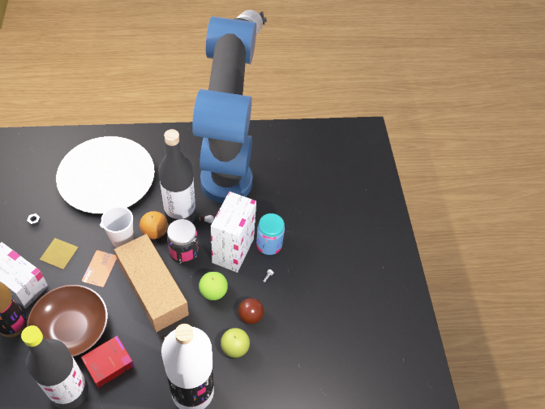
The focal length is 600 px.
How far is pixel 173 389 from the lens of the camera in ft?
3.722

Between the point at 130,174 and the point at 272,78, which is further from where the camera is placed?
the point at 272,78

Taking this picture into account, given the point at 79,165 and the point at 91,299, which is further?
the point at 79,165

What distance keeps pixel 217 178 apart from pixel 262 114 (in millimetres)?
1184

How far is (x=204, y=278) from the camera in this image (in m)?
1.336

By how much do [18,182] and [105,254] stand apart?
0.324 meters

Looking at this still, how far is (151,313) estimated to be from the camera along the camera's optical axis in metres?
1.267

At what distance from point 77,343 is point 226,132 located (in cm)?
55.4

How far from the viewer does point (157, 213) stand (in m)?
1.422

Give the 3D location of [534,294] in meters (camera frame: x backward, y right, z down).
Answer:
(-2.198, 0.942, 0.325)

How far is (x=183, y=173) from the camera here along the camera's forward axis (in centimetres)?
131.4

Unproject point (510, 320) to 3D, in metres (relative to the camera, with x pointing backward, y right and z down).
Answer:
(-2.135, 0.831, 0.404)

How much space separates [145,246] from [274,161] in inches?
17.18

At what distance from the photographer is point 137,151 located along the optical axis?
62.09 inches

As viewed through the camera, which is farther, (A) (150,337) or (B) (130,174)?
(B) (130,174)

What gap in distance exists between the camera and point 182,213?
1420 millimetres

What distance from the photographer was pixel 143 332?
1.313 m
